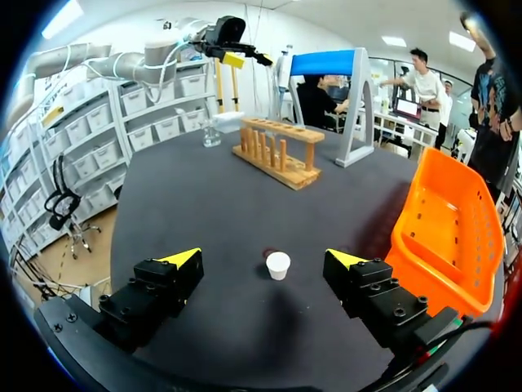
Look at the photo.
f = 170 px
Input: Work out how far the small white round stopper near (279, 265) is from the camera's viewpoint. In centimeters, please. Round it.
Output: 14
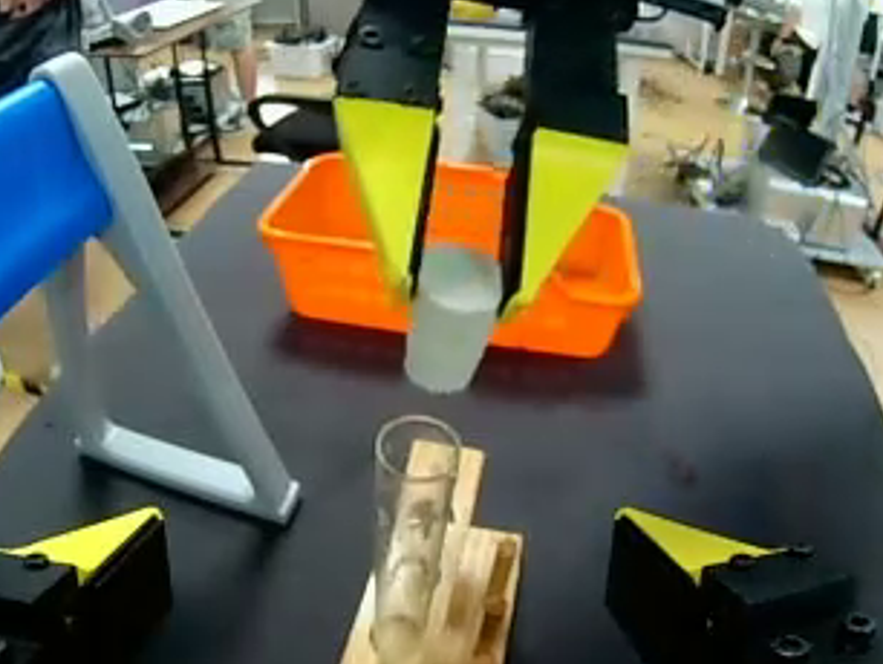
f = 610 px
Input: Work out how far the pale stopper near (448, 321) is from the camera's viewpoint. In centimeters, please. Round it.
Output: 12
